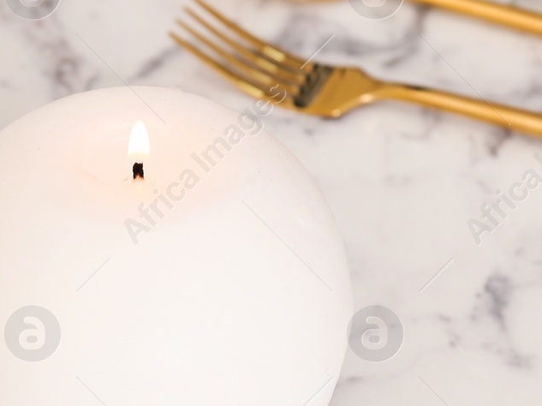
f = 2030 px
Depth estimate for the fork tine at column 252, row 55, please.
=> About 22.9 inches from the camera.
